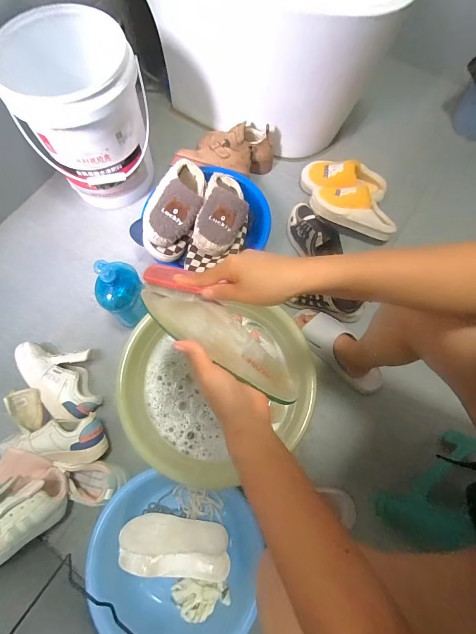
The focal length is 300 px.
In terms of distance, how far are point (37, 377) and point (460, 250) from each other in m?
0.796

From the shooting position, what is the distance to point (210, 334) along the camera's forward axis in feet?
1.153

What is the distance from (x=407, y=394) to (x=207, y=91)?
3.389ft

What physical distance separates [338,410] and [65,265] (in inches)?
33.09

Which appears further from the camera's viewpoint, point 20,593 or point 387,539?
point 387,539

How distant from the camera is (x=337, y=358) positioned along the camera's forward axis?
2.489 ft

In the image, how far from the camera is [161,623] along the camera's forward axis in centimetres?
53.9

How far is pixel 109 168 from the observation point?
2.550 feet

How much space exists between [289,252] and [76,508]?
83.3 cm

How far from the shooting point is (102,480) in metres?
0.664

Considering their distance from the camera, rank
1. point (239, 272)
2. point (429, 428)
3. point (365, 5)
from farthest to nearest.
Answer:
1. point (365, 5)
2. point (429, 428)
3. point (239, 272)

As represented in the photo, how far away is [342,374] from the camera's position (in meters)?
0.782

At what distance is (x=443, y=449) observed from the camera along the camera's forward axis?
68.5 cm

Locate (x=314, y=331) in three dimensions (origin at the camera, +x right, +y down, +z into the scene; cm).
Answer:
(18.9, 3.8, 75.6)

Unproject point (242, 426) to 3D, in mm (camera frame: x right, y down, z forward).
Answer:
(4, 107, 292)

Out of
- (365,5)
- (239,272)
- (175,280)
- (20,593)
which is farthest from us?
(365,5)

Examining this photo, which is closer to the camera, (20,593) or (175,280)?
(175,280)

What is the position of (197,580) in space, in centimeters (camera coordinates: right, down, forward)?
(-8.4, 54.1, 60.3)

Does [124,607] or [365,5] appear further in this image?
[365,5]

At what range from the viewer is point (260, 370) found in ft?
1.175

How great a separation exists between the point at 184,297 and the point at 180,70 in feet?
2.908

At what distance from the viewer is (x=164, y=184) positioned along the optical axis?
0.744m

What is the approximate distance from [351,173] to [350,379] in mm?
588
